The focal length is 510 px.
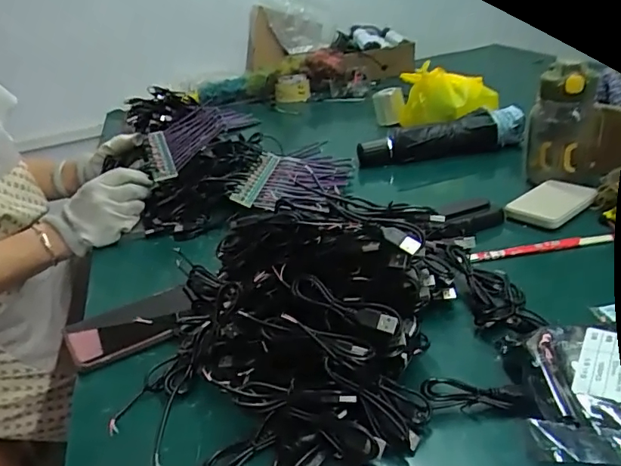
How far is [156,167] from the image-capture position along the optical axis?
0.717 meters

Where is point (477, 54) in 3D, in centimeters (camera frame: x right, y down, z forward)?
(43.3, -46.3, 132.5)

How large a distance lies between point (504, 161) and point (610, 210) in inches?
8.68

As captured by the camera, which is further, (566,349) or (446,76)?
(446,76)

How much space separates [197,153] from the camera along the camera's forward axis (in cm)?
74.7

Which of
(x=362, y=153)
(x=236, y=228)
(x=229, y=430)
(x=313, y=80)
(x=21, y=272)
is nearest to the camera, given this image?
(x=229, y=430)

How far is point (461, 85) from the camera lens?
84.0 centimetres

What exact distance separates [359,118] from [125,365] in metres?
0.922

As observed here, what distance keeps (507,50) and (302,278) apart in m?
1.113

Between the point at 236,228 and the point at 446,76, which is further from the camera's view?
the point at 446,76

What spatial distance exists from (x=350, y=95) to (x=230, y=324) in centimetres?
87.2

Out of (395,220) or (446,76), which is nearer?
(395,220)

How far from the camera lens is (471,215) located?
608mm

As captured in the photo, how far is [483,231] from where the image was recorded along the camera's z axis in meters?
0.618

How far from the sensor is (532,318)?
454 mm

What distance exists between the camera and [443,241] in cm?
55.7

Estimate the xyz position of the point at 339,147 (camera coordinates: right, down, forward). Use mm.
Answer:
(73, -215, 1287)

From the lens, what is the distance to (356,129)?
1260mm

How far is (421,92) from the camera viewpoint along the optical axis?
871 mm

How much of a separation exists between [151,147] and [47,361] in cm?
34.3

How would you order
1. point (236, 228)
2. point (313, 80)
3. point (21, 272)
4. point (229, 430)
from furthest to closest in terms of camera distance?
point (313, 80) > point (21, 272) > point (236, 228) > point (229, 430)

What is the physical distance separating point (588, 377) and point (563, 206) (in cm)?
30.7

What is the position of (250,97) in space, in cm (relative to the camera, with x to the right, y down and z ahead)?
(-14.7, -33.1, 124.3)
